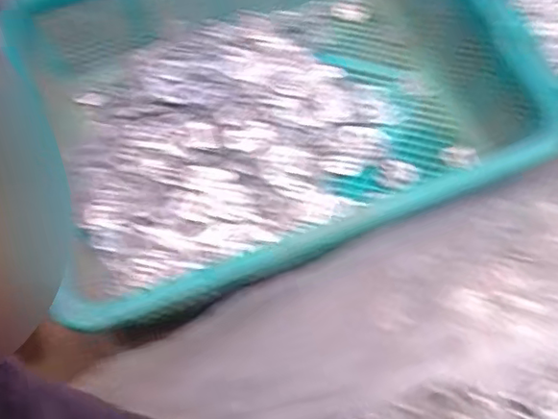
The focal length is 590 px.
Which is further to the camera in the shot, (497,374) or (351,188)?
(351,188)

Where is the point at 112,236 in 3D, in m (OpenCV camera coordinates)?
(-0.158, 0.025, 0.567)

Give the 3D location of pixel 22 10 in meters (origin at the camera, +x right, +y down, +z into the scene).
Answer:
(-0.285, -0.222, 0.646)

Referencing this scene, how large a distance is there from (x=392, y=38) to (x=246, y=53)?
187 mm

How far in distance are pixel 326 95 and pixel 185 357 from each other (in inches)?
12.68

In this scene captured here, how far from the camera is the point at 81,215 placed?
576mm

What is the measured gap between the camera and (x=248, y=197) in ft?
1.942

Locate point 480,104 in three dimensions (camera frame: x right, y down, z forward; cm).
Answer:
(22.7, -11.9, 64.7)

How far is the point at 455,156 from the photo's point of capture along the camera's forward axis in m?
0.641

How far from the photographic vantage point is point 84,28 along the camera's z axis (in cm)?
66.3

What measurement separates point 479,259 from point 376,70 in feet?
0.877

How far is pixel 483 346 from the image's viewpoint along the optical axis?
0.496 metres

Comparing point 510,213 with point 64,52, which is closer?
point 510,213

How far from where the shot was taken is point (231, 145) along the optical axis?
60.1 centimetres

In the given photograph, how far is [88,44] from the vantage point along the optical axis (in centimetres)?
67.9

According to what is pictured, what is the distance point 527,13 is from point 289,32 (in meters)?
0.298

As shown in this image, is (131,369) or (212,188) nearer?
(131,369)

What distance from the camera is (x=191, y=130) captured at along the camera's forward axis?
58.9 centimetres

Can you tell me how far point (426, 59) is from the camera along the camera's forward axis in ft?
2.267

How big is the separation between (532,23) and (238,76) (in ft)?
1.213

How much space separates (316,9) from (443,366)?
46.9 centimetres

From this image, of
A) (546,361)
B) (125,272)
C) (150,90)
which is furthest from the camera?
(150,90)

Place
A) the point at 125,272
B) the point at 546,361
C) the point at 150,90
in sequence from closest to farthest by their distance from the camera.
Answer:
the point at 546,361
the point at 125,272
the point at 150,90
